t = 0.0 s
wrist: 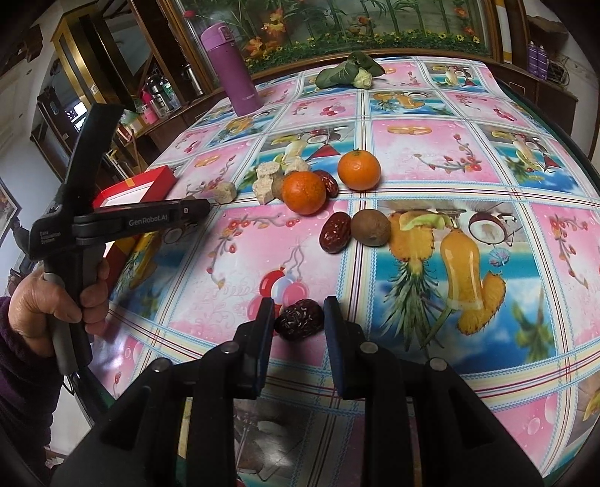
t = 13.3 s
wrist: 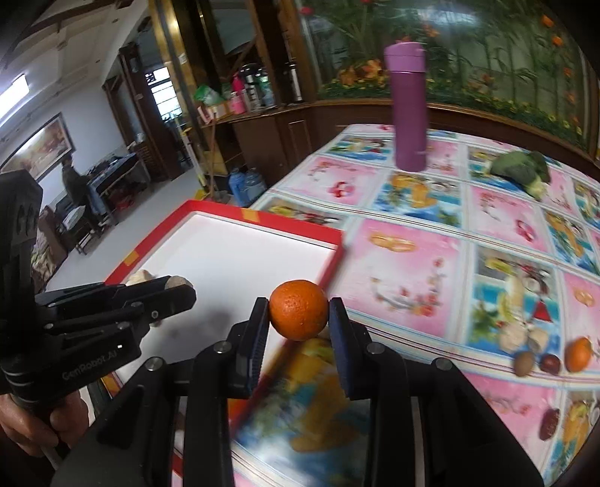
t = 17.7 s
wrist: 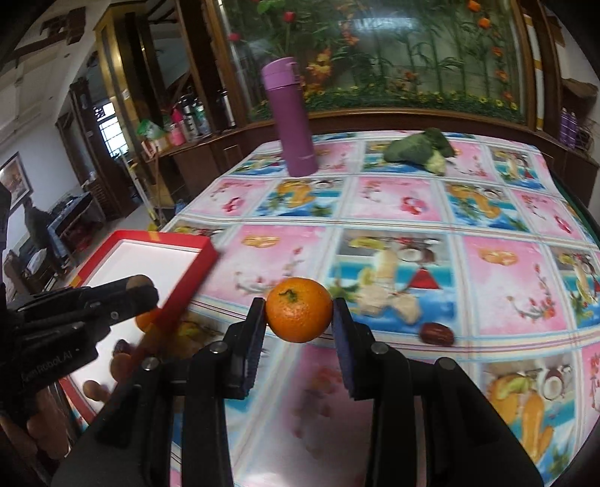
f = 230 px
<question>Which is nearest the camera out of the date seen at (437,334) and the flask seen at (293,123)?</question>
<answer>The date.</answer>
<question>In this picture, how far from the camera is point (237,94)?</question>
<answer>~119.4 cm.</answer>
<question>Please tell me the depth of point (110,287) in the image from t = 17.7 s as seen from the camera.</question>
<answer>~12.0 cm.</answer>
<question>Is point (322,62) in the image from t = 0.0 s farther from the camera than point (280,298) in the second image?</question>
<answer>Yes.</answer>
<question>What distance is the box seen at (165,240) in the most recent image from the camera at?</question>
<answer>~30.3 cm.</answer>
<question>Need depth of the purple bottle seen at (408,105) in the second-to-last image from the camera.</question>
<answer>~27.8 cm.</answer>
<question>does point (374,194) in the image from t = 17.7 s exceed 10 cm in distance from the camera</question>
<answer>Yes.</answer>
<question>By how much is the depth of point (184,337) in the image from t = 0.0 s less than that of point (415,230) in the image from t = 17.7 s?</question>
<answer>10.0 cm.</answer>
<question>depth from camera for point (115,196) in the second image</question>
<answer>~287.2 cm.</answer>
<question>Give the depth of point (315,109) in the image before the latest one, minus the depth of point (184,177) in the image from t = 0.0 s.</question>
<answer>92.1 cm.</answer>
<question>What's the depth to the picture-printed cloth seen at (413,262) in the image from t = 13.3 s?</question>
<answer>~21.7 cm.</answer>
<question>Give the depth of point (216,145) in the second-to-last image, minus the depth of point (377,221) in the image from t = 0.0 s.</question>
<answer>169.9 cm.</answer>
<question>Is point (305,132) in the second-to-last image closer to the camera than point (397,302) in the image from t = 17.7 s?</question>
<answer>No.</answer>
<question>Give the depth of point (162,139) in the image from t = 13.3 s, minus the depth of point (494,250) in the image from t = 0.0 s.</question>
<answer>276.9 cm.</answer>
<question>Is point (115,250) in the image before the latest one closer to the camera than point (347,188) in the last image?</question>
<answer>No.</answer>
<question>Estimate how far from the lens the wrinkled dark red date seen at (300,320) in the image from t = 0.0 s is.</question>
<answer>~11.7 cm.</answer>
